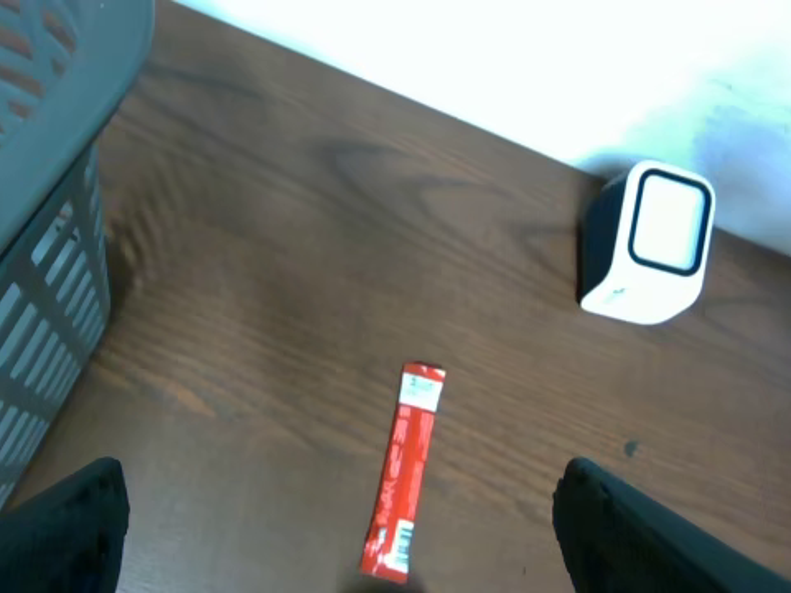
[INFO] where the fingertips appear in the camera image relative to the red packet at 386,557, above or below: Above
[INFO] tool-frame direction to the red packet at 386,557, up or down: Down
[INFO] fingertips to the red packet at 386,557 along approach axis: 18.7 cm
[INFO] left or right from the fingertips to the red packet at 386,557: Right
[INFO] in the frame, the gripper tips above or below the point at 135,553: Above
